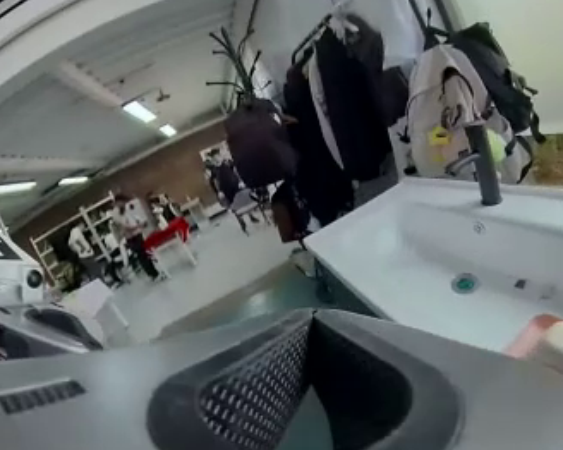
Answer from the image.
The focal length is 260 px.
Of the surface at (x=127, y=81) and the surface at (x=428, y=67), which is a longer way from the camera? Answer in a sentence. That's the surface at (x=127, y=81).
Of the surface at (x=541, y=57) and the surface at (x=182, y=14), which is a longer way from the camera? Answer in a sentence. That's the surface at (x=182, y=14).
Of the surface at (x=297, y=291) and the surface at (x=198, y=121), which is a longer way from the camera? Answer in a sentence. That's the surface at (x=198, y=121).
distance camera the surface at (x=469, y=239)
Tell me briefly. Estimated at 1.6 feet.
